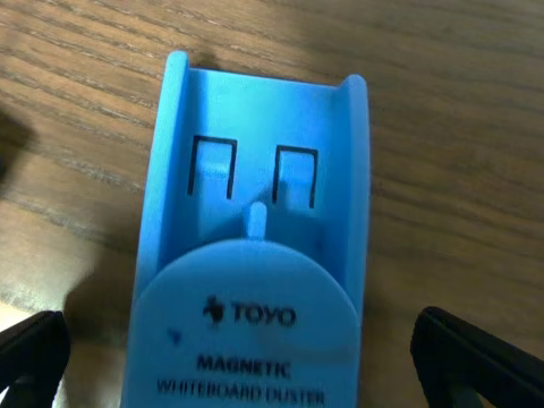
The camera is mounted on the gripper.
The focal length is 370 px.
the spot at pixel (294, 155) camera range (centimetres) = 9.8
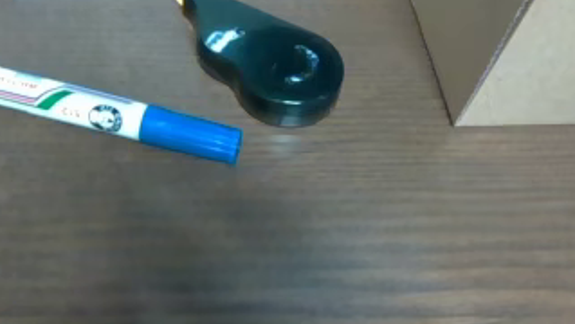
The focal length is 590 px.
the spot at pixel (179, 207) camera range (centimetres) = 22.6
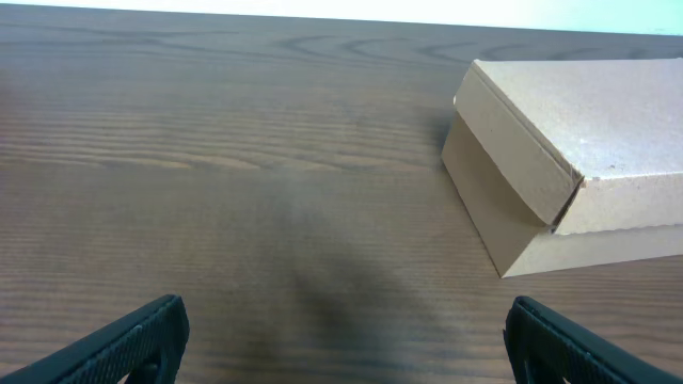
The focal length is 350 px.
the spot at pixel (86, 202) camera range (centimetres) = 28.0
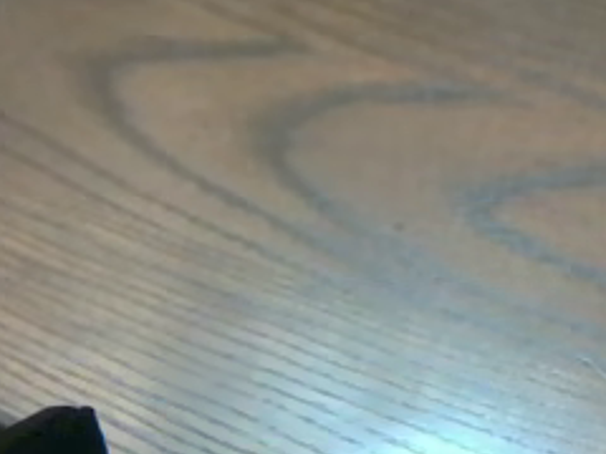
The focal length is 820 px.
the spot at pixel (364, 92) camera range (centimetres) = 35.5
